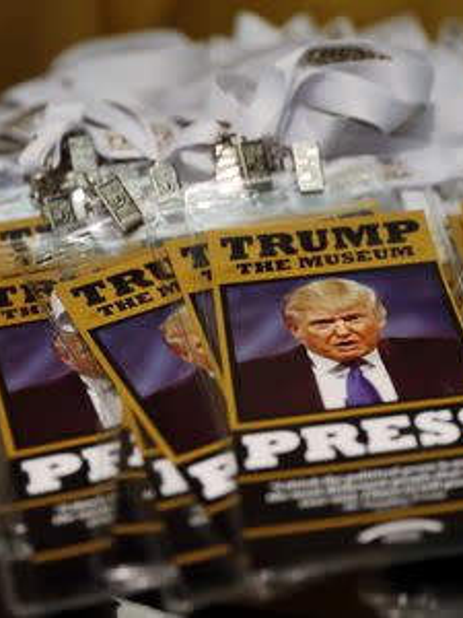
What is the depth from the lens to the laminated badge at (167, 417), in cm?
48.2
